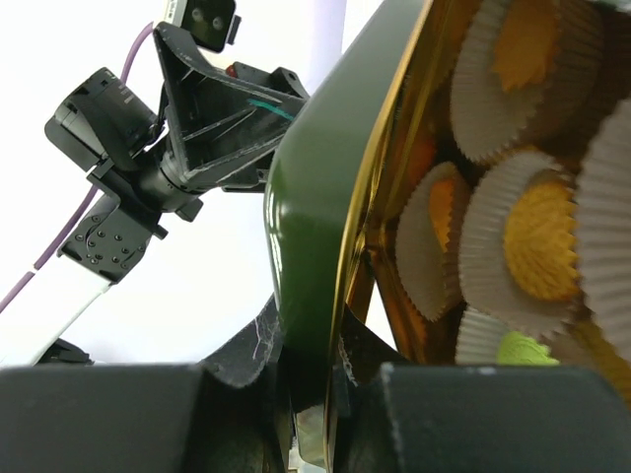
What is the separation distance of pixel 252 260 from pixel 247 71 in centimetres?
51.3

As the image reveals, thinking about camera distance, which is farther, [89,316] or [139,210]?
[89,316]

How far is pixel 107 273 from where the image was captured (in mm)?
342

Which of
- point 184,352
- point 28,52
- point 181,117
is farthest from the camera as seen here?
point 184,352

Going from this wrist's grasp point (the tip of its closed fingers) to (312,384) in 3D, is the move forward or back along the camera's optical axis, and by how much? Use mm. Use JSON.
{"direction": "back", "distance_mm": 54}

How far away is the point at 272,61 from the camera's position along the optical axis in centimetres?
60.7

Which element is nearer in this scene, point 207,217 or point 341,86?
point 341,86

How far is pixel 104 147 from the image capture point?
0.942ft

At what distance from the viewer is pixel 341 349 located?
85 millimetres

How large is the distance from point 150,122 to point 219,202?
41.0 cm

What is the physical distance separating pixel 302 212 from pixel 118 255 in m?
0.310

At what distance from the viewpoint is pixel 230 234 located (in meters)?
0.741

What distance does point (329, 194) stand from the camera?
0.068 metres

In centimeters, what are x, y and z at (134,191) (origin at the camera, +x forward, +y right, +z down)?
(32.6, -15.2, -3.9)

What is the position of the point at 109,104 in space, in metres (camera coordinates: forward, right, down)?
(0.285, -0.152, -0.099)

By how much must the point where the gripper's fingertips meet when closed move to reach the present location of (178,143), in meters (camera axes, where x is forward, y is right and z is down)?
(0.072, -0.076, -0.075)

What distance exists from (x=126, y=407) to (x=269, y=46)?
65.0 cm

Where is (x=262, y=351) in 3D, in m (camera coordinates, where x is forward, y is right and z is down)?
(0.083, -0.011, 0.025)

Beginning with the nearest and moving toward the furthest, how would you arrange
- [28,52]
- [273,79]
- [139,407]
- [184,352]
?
[139,407]
[273,79]
[28,52]
[184,352]

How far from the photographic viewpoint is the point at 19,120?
1.977 feet

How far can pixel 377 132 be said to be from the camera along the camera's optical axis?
7.2cm

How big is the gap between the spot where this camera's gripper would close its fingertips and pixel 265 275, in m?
0.646

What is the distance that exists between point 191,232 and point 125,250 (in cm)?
40.7

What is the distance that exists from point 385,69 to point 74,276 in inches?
14.02

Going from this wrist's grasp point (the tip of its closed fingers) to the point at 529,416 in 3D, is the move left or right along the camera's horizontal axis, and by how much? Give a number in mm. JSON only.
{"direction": "right", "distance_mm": 19}

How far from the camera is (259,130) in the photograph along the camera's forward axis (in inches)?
8.28

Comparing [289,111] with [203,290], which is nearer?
[289,111]
